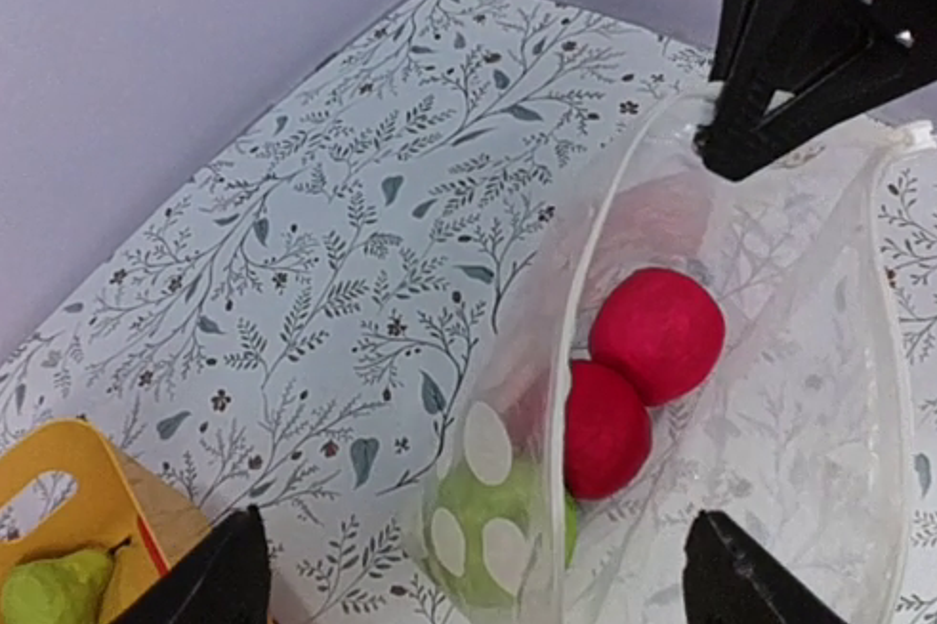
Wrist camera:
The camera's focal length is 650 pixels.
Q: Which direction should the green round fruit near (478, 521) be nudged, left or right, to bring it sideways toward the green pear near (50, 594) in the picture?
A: left
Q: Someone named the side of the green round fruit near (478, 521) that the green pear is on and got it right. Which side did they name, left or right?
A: left
